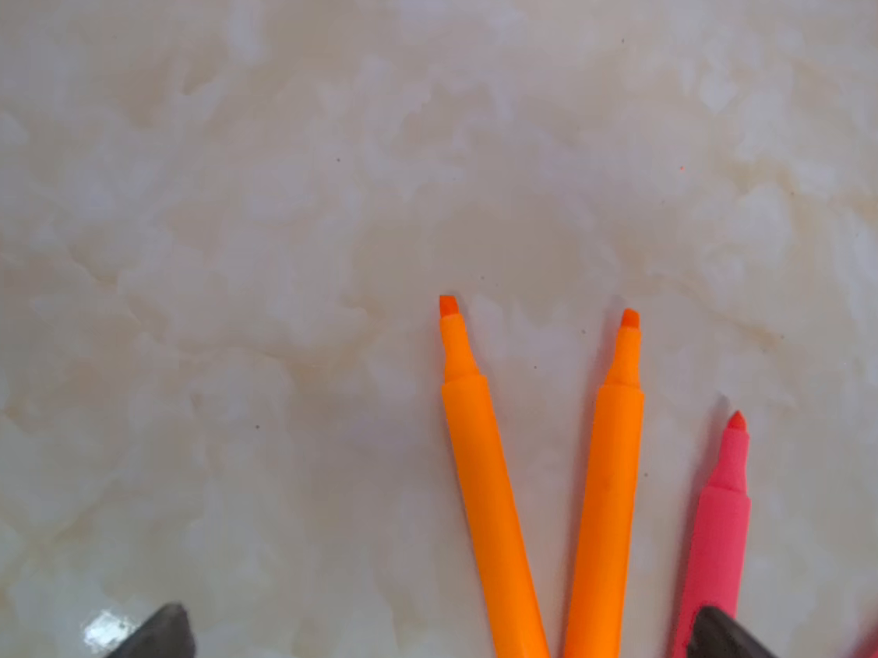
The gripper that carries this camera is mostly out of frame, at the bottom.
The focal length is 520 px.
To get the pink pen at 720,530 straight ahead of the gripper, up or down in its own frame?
Down
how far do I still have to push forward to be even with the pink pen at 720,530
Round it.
0.06 m
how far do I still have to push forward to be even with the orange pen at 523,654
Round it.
0.04 m
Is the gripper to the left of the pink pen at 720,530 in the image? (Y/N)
Y
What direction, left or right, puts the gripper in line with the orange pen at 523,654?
Right
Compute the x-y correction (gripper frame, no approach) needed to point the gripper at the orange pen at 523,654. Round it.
0.03 m right / 0.06 m down
